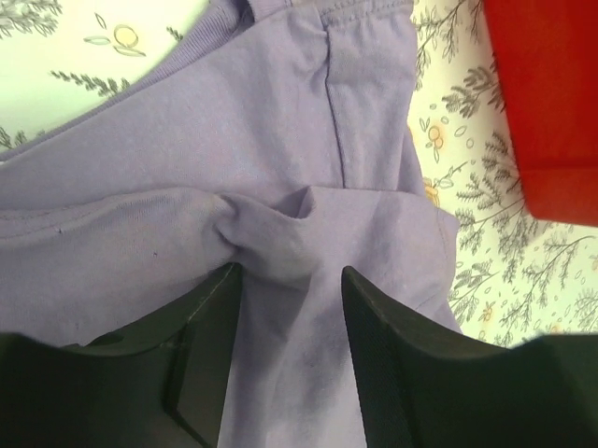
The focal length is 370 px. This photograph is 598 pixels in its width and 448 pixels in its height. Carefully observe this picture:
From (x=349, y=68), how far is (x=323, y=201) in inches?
2.38

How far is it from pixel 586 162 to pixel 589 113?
29mm

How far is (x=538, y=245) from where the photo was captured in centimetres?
26.9

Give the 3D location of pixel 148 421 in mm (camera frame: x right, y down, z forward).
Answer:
(-24, 33, 62)

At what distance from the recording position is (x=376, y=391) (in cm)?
8.5

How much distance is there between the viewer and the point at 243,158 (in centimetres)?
14.6

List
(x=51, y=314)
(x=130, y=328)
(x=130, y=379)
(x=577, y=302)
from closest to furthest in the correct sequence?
(x=130, y=379) → (x=130, y=328) → (x=51, y=314) → (x=577, y=302)

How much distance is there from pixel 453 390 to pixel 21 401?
1.98 inches

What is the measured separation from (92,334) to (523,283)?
0.275 m

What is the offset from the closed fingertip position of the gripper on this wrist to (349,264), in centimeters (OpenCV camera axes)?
(2.8, -0.1, 1.7)

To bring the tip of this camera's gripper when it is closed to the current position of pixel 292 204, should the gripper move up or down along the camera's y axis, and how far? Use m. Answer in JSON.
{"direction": "up", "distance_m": 0.028}

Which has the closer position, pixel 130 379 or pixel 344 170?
pixel 130 379

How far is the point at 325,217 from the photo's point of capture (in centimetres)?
15.7

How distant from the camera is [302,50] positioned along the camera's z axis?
152 millimetres

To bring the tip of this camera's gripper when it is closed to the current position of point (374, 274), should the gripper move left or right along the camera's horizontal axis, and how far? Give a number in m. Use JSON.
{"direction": "right", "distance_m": 0.040}

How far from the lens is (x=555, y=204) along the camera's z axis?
233 mm

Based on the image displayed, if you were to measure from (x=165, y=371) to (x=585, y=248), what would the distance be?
36.0cm

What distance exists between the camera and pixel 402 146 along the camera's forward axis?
0.183 metres

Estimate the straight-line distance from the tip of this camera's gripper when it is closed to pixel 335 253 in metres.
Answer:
0.025

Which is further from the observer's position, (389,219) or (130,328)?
(389,219)

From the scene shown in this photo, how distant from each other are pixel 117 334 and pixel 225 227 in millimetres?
69

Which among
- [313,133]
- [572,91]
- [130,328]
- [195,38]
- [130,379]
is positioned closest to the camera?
[130,379]

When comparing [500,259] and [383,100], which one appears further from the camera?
[500,259]

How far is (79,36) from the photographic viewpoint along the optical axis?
122mm

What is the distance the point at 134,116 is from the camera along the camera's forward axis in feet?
0.413

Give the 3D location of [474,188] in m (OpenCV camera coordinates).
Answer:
(0.114, -0.025, 0.227)

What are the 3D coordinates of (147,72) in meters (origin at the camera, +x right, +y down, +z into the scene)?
(-0.053, -0.057, 0.133)
